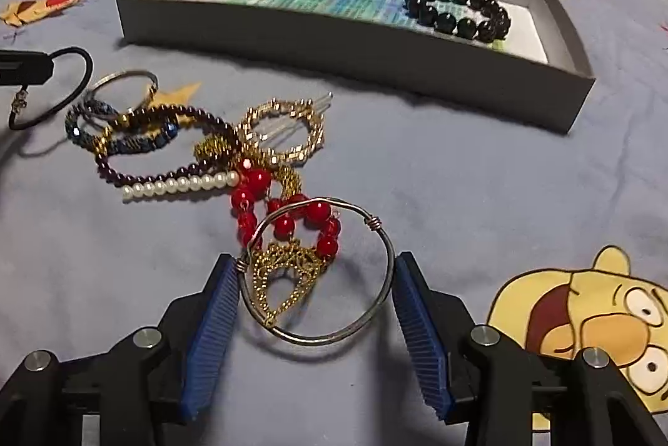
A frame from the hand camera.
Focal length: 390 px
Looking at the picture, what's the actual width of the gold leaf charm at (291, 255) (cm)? approximately 2.7 cm
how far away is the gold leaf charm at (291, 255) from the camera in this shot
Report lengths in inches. approximately 5.5 in
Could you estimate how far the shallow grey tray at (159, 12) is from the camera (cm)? approximately 21.2 cm
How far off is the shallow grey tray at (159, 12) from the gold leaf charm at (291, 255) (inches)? approximately 6.8 in
